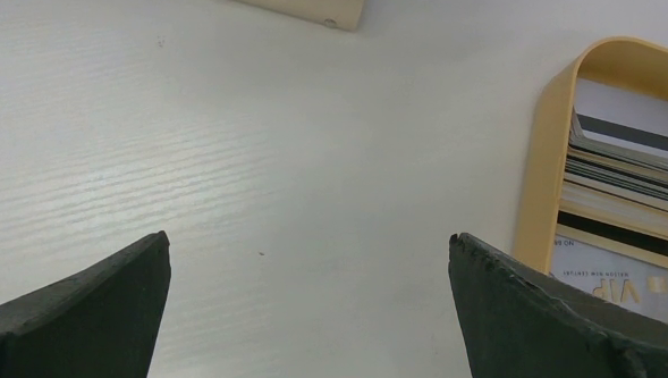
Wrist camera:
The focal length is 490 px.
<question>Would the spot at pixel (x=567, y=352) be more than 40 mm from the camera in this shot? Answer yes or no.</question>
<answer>Yes</answer>
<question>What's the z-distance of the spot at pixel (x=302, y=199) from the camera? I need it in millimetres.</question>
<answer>268 mm</answer>
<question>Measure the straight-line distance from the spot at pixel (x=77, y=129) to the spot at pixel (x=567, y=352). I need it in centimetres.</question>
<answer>25.7 cm</answer>
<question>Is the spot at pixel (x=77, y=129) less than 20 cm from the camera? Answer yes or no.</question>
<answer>No</answer>
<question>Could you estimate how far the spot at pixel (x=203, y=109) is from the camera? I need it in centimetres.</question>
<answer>27.2 cm</answer>
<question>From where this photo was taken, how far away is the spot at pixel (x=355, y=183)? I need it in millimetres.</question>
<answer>275 mm</answer>
